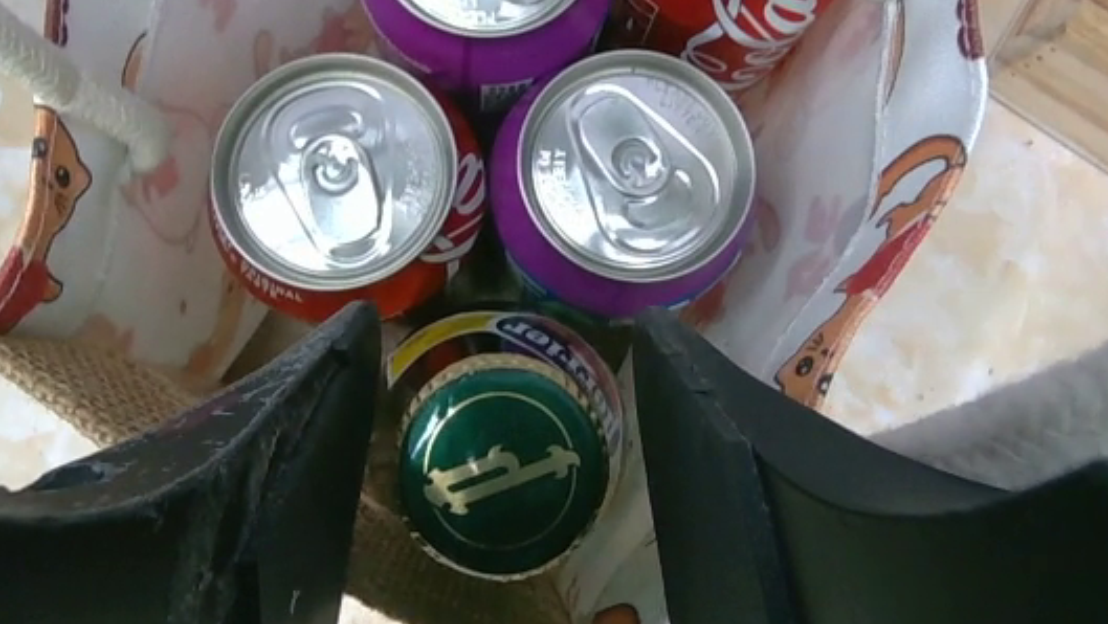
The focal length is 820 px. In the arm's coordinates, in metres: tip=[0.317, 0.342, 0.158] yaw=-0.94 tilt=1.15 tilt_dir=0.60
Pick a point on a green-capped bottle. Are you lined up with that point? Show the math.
Green-capped bottle: at (503, 470)
Where the gripper would land, going straight down: (504, 330)
Gap right in the image ≈ 0.000 m
Gap up in the image ≈ -0.026 m
Image right, in the arm's axes = (cos(yaw), sin(yaw)) = (cos(-0.94), sin(-0.94)) = (0.590, -0.808)
Image up, in the arm's axes = (-sin(yaw), cos(yaw)) = (0.808, 0.590)
Move = gap right × image right + gap up × image up = 0.000 × (0.590, -0.808) + (-0.026) × (0.808, 0.590) = (-0.021, -0.015) m
Target = tip + move = (0.317, 0.342) + (-0.021, -0.015) = (0.296, 0.327) m
Distance to move = √((-0.021)² + (-0.015)²) = 0.026 m
Lined up (within 0.02 m)? 0.026 ≥ 0.02, so no
